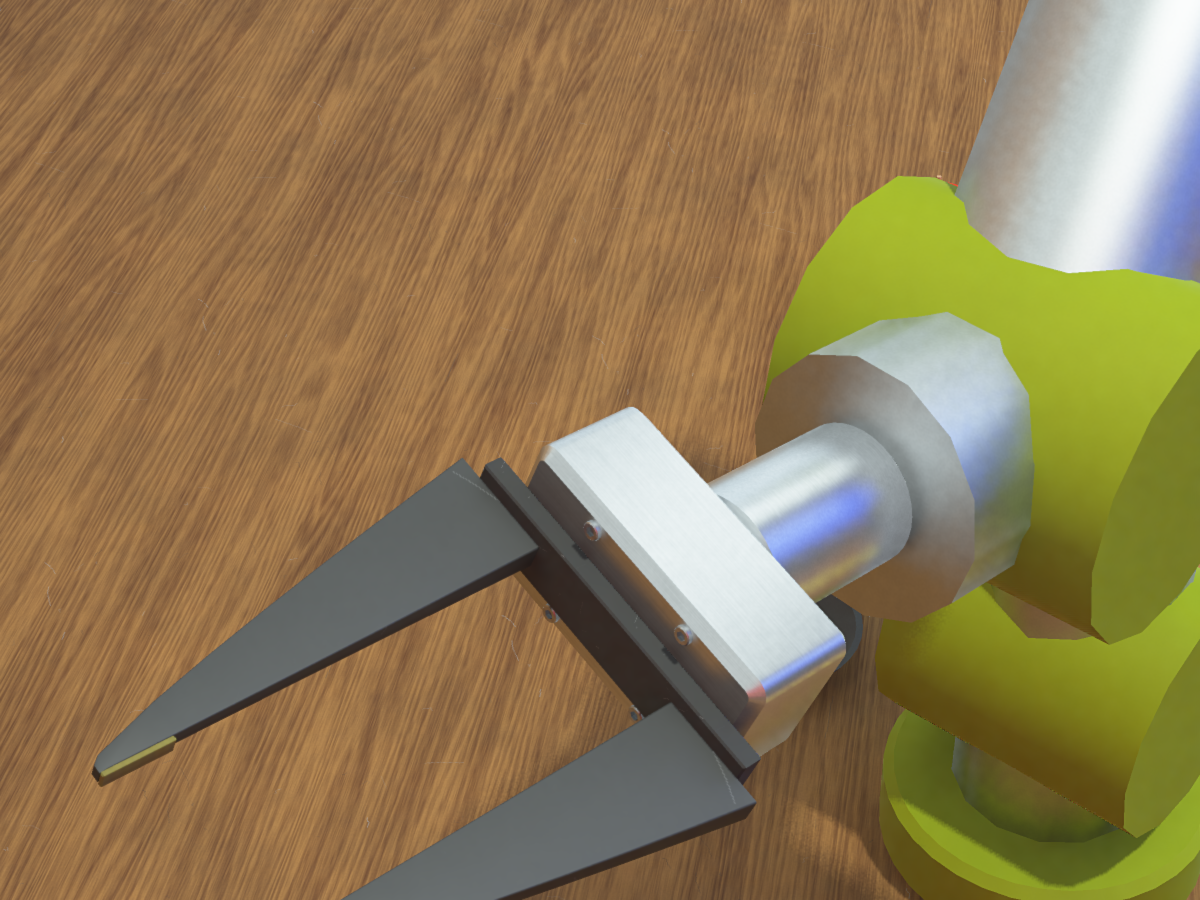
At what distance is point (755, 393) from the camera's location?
1.113 metres

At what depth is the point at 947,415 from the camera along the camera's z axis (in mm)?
543

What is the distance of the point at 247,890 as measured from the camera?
0.861 meters

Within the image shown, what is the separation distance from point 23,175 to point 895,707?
0.665 metres

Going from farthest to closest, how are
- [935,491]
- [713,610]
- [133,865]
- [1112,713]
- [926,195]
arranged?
[133,865] > [1112,713] > [926,195] > [935,491] > [713,610]

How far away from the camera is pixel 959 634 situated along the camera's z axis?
787 millimetres

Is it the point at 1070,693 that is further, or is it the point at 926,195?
the point at 1070,693

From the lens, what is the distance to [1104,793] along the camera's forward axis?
0.767m

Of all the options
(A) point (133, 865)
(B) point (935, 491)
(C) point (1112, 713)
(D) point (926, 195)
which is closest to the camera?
(B) point (935, 491)

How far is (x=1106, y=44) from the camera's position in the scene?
0.584m

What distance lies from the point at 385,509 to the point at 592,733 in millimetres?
183

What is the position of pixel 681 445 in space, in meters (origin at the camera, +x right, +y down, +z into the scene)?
(0.041, -0.002, 1.081)

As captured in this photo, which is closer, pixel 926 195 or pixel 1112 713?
pixel 926 195

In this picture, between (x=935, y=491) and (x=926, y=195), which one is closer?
(x=935, y=491)

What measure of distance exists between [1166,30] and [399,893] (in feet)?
1.031

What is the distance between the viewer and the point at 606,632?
0.509 metres

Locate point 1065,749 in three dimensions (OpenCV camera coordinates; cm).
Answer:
(16.8, 10.8, 76.9)

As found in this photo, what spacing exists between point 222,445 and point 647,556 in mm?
622

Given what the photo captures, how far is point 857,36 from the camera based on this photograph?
141.7 cm

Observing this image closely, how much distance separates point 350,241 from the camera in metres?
1.234

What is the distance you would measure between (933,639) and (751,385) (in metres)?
0.344

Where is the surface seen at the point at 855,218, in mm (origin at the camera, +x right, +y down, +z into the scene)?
(72, -65, 601)

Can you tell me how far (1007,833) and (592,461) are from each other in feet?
1.261
